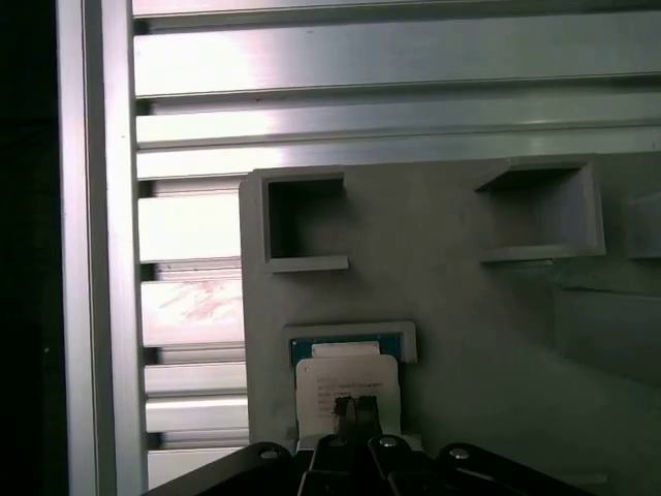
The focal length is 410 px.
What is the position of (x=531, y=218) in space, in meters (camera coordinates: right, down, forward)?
(0.092, -0.016, 0.186)

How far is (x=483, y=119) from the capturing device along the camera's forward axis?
0.20 meters

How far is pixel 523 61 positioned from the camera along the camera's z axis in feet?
0.64

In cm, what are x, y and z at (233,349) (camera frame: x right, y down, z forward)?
(-4.5, 4.5, 19.3)

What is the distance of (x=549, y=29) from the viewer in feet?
0.64

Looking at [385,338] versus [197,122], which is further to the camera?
[197,122]

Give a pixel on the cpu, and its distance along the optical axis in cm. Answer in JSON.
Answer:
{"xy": [345, 378], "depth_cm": 17.0}

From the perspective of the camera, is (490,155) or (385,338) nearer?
(385,338)

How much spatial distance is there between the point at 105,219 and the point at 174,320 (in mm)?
59

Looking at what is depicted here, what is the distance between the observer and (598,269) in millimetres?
186

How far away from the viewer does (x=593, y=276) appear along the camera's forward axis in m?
0.19

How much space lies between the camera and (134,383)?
0.19 meters

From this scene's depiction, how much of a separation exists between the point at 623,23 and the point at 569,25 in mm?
26

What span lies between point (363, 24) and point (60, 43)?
5.80 inches

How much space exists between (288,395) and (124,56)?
0.589 ft

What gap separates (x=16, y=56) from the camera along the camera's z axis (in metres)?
1.03

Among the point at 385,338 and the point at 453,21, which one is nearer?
the point at 385,338

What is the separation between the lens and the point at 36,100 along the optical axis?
1.03 meters
